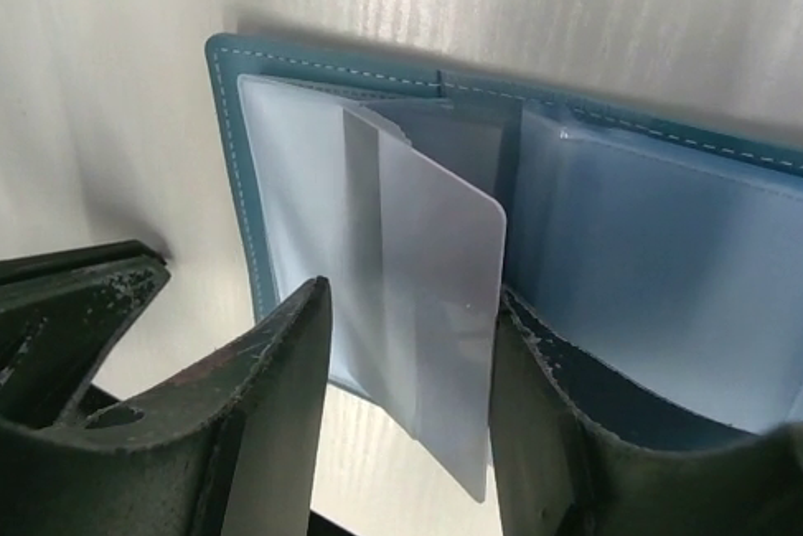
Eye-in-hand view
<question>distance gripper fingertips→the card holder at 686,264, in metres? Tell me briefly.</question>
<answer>The card holder at 686,264 sits 0.061 m from the gripper's fingertips.</answer>
